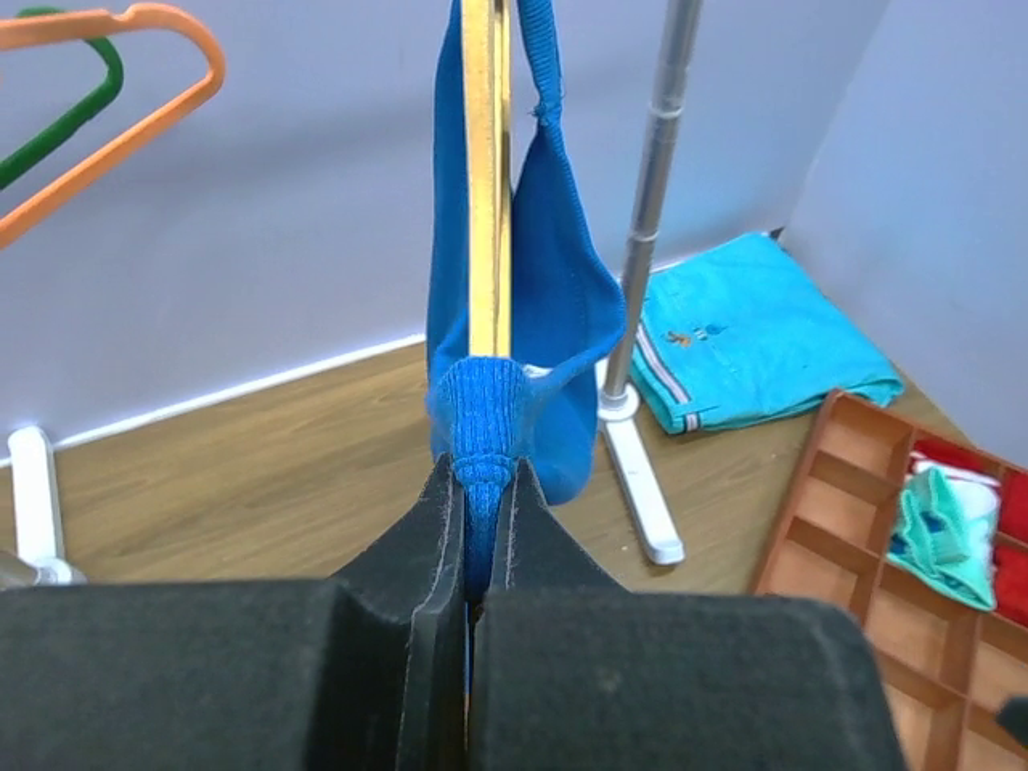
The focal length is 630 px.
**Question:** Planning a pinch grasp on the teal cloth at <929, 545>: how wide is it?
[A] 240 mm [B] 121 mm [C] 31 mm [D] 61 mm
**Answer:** [D]

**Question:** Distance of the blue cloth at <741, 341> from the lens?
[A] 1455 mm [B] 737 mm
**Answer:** [B]

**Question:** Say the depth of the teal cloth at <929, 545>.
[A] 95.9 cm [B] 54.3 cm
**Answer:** [B]

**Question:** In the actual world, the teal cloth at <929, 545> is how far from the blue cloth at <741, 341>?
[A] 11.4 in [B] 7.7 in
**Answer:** [A]

